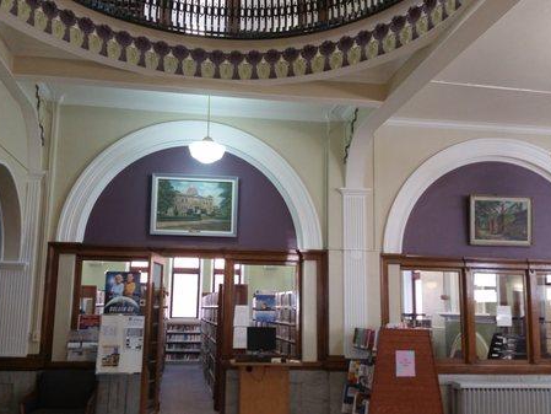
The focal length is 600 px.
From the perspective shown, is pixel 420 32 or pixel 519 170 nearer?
pixel 420 32

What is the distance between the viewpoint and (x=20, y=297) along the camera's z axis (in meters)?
7.52

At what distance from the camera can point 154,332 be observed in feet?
26.5

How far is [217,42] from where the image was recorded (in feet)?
21.8

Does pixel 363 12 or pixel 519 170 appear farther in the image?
pixel 519 170

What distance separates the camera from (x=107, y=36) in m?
6.17

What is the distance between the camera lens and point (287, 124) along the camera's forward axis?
28.6 feet

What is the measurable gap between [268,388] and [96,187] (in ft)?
11.5

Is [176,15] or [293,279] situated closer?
[176,15]

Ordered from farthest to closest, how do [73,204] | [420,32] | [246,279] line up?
1. [246,279]
2. [73,204]
3. [420,32]

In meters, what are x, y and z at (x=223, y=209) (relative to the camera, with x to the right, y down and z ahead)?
(-0.72, 0.03, 8.45)

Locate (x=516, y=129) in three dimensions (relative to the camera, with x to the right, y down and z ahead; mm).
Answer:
(3570, -1149, 9086)

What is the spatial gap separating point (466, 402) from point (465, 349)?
2.53 feet

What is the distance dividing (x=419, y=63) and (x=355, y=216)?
117 inches

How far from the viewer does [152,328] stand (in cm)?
799

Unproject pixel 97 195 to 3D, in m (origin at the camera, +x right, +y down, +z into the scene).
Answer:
(-2.42, -0.15, 8.15)

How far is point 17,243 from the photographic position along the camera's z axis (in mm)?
7495

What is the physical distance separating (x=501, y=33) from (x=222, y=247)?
14.5 feet

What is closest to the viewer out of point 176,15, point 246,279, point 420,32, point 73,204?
point 420,32

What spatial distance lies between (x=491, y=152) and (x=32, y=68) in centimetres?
638

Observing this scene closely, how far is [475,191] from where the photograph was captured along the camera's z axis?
8.94 meters

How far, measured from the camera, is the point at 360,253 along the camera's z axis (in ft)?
27.7

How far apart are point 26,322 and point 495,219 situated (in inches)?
260
